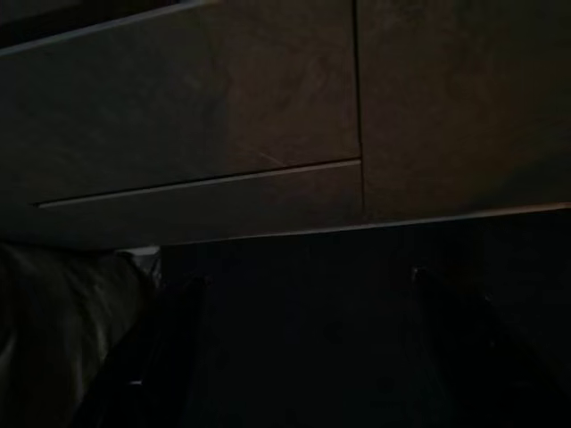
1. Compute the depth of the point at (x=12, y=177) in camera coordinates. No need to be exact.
The point at (x=12, y=177) sits about 0.44m away.
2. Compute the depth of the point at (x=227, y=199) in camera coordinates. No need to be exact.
The point at (x=227, y=199) sits about 0.52m away.
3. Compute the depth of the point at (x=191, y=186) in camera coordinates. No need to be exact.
The point at (x=191, y=186) sits about 0.48m away.
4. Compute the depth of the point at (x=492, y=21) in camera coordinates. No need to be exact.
The point at (x=492, y=21) sits about 0.25m away.
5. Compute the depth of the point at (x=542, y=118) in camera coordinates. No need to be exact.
The point at (x=542, y=118) sits about 0.35m away.
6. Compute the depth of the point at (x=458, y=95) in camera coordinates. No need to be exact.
The point at (x=458, y=95) sits about 0.31m away.
